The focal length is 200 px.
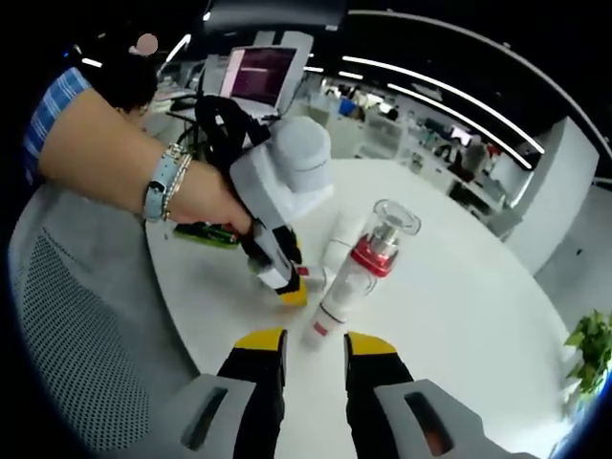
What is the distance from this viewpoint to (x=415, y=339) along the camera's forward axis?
0.819ft

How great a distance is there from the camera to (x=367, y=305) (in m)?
0.279

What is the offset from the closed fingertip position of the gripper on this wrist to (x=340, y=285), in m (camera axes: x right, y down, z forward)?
(0.006, -0.020, 0.024)

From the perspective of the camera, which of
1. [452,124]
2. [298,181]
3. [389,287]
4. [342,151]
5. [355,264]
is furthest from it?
[452,124]

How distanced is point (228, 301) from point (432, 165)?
8.094ft

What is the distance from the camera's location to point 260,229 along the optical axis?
0.159m

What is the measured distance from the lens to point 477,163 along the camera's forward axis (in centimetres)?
283.1

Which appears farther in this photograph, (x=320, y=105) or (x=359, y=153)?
(x=320, y=105)

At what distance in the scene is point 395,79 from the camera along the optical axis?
360.0cm

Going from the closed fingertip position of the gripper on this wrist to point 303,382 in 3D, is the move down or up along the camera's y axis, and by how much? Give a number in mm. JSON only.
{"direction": "down", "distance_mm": 99}

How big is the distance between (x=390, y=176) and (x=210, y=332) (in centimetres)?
83.0

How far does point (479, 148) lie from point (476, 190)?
6.171ft

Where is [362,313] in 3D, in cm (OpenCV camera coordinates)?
(6.3, 10.5, 26.7)

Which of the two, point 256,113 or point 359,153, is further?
point 359,153

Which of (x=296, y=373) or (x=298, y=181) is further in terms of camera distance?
(x=296, y=373)

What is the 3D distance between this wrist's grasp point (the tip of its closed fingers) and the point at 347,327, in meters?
0.134

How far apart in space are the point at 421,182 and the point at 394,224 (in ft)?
3.132

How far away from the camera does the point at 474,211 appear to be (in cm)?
213.9

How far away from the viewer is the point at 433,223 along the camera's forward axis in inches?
22.61

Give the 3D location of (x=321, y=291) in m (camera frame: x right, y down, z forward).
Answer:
(0.005, 0.072, 0.271)

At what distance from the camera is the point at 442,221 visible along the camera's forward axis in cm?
61.5

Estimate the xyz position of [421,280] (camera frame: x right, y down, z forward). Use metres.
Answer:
(0.200, 0.081, 0.351)

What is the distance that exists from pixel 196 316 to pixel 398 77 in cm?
567.7

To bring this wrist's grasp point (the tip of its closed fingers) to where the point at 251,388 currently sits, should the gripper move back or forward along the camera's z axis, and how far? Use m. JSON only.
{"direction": "back", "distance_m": 0.076}

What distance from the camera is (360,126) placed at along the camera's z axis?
7.788 ft

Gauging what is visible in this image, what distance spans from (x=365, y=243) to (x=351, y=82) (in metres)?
5.362

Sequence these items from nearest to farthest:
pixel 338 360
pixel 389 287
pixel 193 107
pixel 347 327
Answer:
1. pixel 338 360
2. pixel 347 327
3. pixel 389 287
4. pixel 193 107
